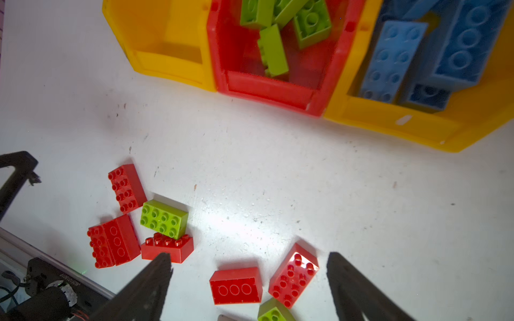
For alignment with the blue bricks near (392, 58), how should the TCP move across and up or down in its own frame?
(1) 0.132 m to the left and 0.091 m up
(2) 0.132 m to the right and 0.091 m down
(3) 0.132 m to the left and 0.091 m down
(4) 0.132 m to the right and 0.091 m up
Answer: (4)
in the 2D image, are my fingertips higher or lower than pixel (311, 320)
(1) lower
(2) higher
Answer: (2)
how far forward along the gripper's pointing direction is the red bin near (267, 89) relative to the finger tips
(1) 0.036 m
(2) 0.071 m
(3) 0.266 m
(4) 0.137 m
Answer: (4)
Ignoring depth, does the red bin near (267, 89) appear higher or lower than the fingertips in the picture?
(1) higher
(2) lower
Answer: (1)
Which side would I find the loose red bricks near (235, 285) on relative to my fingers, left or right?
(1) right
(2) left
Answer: (2)
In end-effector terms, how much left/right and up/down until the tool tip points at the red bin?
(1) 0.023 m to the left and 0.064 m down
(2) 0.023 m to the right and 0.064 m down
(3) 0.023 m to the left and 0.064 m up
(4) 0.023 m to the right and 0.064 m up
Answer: (4)
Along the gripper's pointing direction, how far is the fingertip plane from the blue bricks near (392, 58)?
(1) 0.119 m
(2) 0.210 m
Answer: (1)
